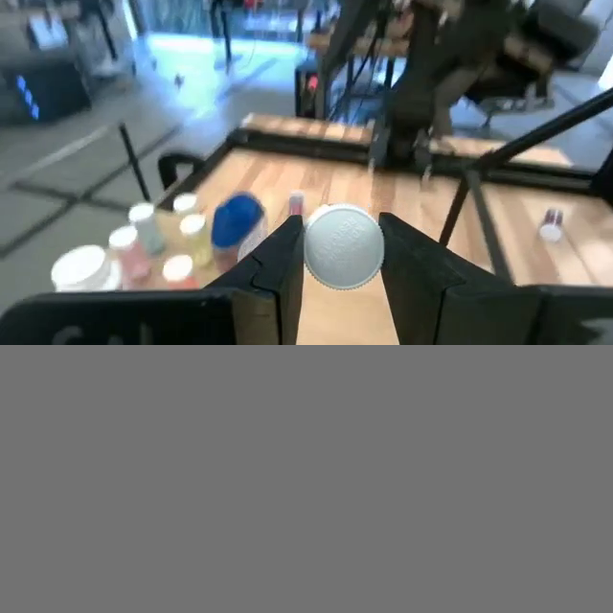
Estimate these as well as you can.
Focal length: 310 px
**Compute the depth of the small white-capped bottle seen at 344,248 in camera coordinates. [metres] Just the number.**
0.10

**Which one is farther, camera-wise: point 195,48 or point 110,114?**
point 195,48

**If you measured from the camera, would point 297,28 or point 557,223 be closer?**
point 557,223

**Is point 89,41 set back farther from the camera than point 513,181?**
Yes

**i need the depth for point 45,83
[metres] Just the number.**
2.72

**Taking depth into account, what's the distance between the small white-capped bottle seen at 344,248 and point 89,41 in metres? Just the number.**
4.66

